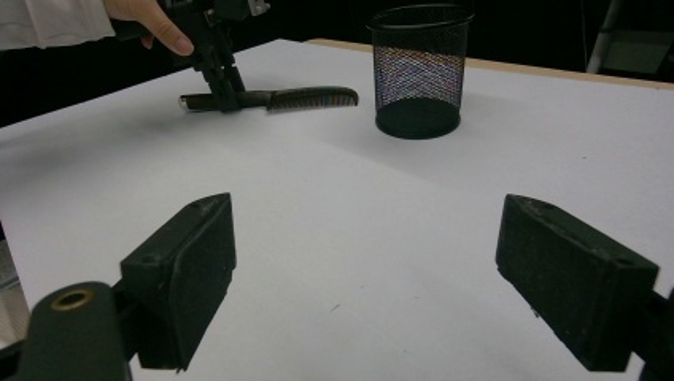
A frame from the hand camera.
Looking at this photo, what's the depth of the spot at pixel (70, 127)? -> About 42.9 centimetres
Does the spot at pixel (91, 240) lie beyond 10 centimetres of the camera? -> Yes
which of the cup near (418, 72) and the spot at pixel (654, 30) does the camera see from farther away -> The spot at pixel (654, 30)
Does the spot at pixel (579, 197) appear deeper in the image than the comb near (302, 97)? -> No
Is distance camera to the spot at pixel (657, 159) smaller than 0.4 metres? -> Yes
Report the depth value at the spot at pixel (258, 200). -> About 26.9 centimetres
